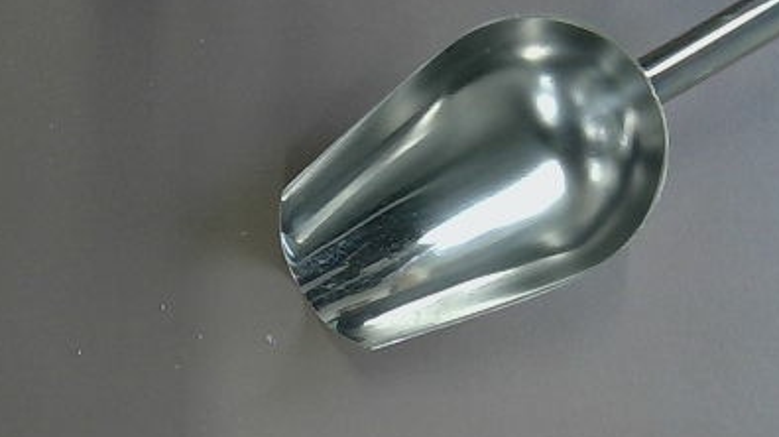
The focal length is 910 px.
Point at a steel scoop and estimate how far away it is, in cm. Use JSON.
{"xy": [484, 186], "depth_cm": 33.2}
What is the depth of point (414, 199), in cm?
33.5
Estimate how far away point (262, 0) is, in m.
0.358
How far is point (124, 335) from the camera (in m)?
0.359
